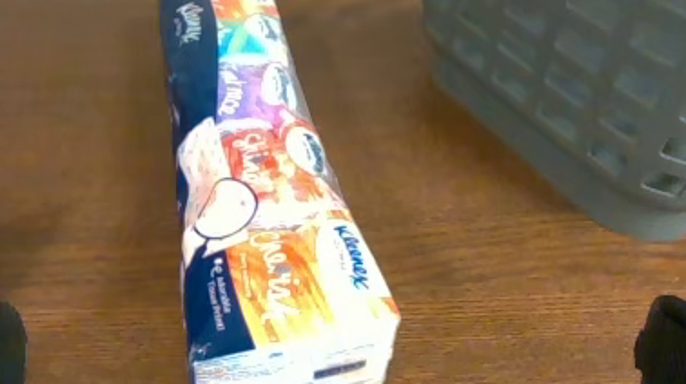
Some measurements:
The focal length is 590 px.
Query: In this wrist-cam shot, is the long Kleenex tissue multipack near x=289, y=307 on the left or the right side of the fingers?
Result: From what I can see, left.
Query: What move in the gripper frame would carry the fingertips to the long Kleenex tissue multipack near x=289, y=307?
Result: It's 0.9in to the left, 3.0in down and 3.4in forward in the gripper's frame.
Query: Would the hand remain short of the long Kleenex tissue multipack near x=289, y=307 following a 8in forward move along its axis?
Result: No
